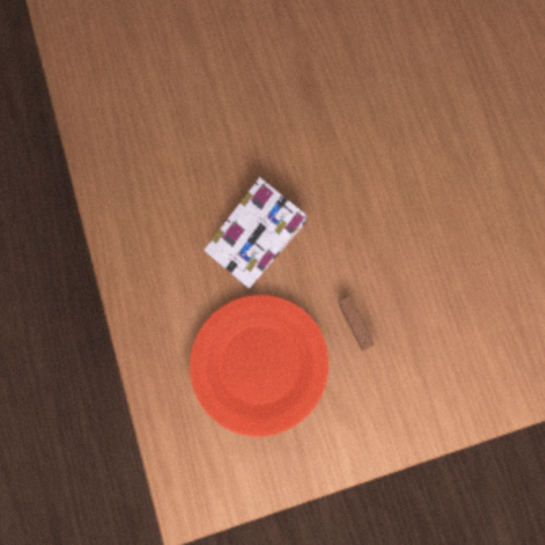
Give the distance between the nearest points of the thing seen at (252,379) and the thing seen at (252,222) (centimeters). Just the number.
2.0

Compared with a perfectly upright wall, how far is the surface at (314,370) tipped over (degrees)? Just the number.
74

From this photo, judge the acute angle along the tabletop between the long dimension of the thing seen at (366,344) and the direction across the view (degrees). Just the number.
64

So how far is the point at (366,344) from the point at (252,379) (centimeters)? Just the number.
14.4

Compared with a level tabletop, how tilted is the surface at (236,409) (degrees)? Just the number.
21

